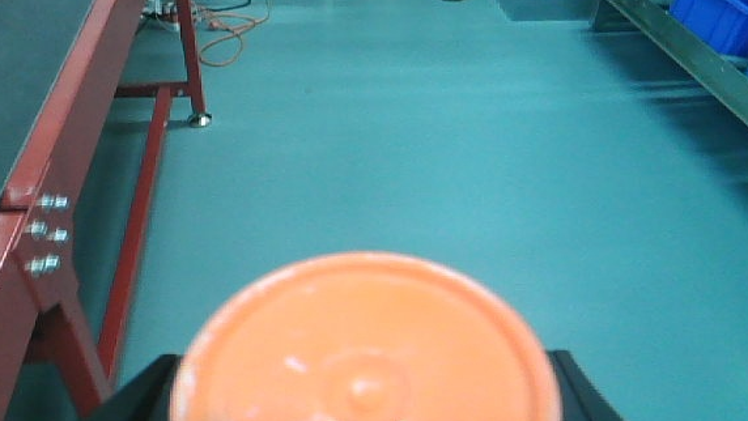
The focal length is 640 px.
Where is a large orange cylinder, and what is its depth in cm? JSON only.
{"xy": [366, 395], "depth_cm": 8.8}
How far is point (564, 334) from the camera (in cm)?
150.3
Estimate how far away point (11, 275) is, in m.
0.62
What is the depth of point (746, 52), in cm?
183.7
